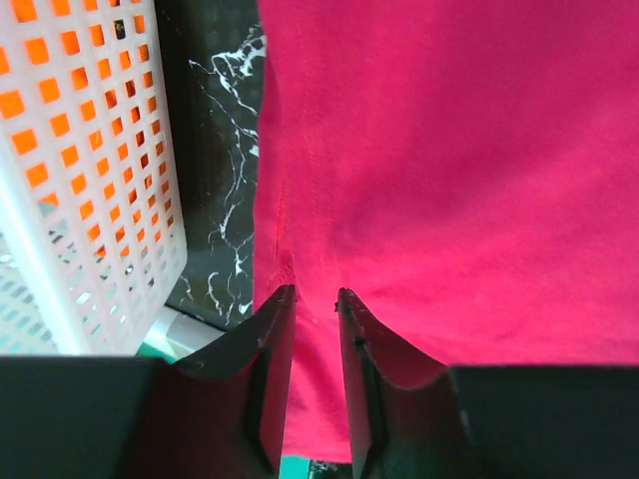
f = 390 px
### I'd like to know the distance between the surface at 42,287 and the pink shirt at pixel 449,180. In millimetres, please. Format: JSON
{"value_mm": 148}

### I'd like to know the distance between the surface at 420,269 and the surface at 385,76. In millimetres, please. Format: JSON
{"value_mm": 85}

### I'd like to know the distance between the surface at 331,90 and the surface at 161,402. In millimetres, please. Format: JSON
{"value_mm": 138}

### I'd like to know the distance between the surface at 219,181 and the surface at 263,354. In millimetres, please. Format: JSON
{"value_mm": 145}

